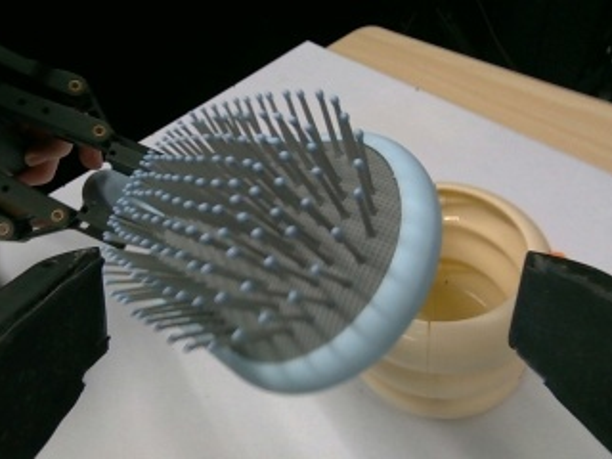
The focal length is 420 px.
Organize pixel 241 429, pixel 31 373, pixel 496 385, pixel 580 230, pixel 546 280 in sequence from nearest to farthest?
pixel 31 373 → pixel 546 280 → pixel 496 385 → pixel 241 429 → pixel 580 230

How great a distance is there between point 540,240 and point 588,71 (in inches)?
53.50

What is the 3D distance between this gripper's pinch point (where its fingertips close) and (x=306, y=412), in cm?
18.3

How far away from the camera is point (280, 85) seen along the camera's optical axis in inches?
20.41

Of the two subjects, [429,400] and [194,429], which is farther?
[194,429]

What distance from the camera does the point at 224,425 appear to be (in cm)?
26.5

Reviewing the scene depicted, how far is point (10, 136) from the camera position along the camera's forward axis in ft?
0.648

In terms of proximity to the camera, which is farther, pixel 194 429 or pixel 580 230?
pixel 580 230

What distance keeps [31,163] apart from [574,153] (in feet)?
1.355

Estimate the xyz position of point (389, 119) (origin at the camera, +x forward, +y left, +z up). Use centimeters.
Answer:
(42.6, -8.2, 11.0)

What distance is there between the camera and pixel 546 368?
0.285ft

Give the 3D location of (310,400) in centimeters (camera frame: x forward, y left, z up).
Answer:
(26.4, -0.2, -10.8)

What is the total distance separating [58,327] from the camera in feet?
0.219

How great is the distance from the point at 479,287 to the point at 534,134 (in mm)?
216

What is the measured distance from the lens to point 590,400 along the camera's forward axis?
0.257ft

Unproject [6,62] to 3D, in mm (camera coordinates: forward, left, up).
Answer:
(160, 124, 70)

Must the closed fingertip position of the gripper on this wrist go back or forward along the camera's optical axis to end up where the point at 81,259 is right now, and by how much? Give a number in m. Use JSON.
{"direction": "back", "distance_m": 0.036}

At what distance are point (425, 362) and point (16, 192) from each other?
0.188 metres

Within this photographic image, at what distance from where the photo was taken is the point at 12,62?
0.528ft

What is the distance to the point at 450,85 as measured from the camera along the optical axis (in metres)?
0.476

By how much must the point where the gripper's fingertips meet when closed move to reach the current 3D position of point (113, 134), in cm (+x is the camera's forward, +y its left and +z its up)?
(6.8, 8.5, 5.0)

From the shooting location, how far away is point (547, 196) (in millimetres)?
326

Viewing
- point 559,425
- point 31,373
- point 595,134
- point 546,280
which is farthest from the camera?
point 595,134

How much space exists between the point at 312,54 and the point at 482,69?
0.673 feet

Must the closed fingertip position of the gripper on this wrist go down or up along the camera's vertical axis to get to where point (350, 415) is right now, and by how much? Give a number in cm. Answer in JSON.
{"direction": "down", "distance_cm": 10.6}

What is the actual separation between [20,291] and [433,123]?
0.398 metres
